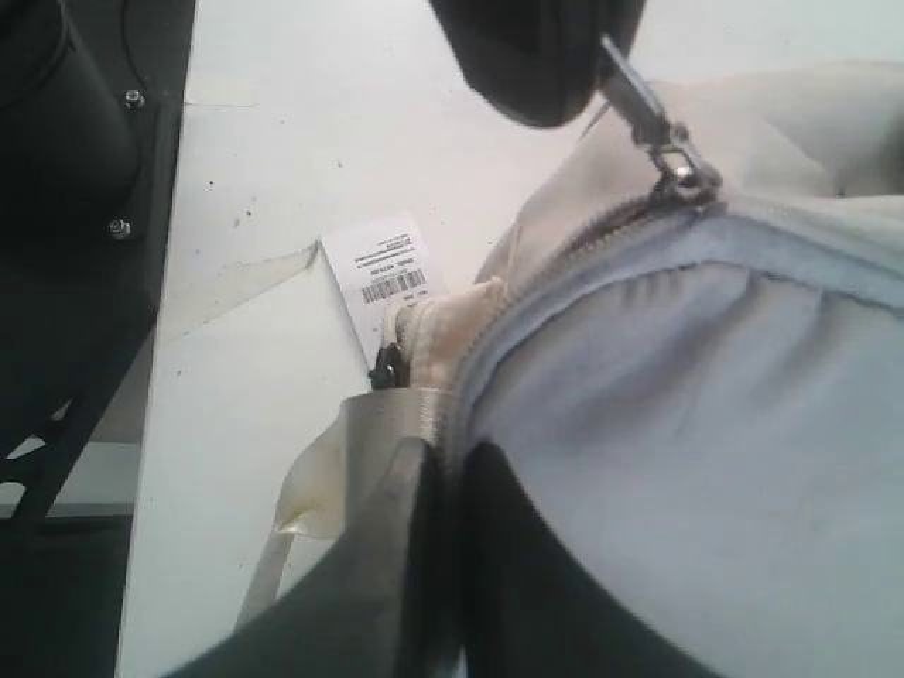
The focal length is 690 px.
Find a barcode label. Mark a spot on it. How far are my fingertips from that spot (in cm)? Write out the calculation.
Where the fingertips would meet: at (446, 494), depth ≈ 12.0 cm
Barcode label: at (379, 276), depth ≈ 33.1 cm
Forward = object depth - fingertip depth = 33.1 - 12.0 = 21.1 cm
Right of the fingertips ≈ -3.3 cm
Down from the fingertips ≈ -4.8 cm
Distance = √(forward² + right² + down²) = √(21.1² + (-3.3)² + (-4.8)²) = 21.9 cm
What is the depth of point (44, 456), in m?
0.38
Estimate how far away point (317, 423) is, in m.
0.30
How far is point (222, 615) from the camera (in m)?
0.27
